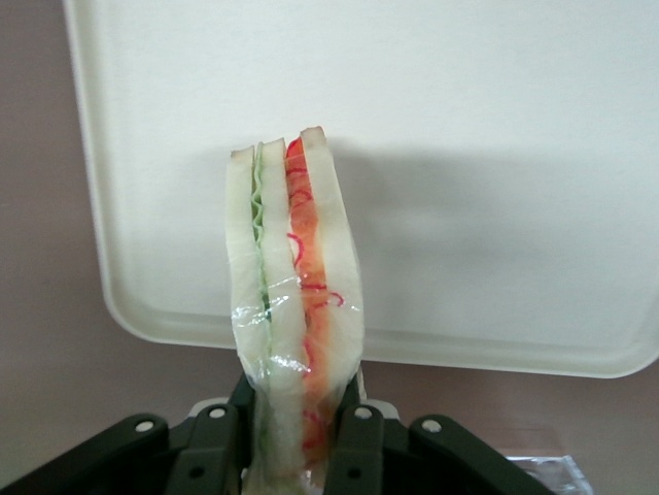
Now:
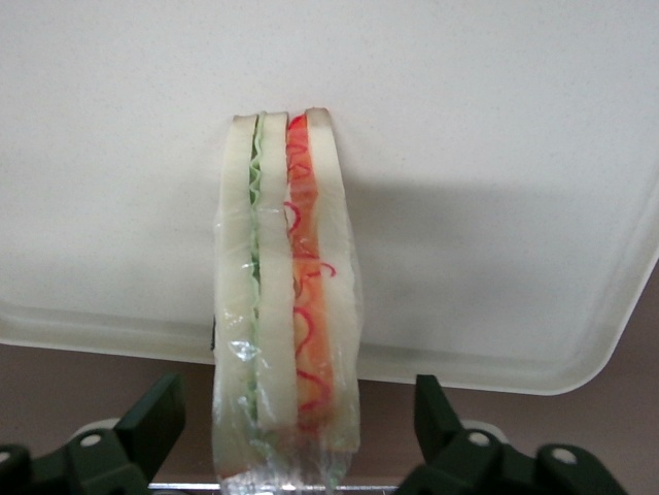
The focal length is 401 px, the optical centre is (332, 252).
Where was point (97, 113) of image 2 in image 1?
hidden
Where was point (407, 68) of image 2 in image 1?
[498, 107]
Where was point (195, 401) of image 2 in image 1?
hidden
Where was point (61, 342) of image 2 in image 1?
[200, 339]
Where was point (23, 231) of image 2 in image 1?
[175, 251]
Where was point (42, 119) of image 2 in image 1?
[196, 162]
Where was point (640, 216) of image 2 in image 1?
out of view
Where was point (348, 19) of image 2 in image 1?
[450, 69]
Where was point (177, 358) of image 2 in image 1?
hidden
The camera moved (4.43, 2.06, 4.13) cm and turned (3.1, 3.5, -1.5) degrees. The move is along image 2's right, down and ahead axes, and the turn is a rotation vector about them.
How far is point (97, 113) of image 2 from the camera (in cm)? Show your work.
Match in image 1: hidden, so can't triangulate
Estimated depth ≈ 18.6 cm
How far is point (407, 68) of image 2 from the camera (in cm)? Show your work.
Match in image 1: (498, 107)
Lens distortion: small
Without the rotation = (498, 107) rotated by (-3.1, -3.5, 1.5) degrees = (471, 138)
Disparity in y = 138 − 68 = 70 px
Pixels from centre = 138 − 252 = -114 px
Depth = (focal length × move down − pixels from centre × move ahead) / disparity = (401 × 2.06 − (-114) × 4.13) / 70 = (826.06 − (-470.82)) / 70 = 1296.88 / 70 = 18.5 cm
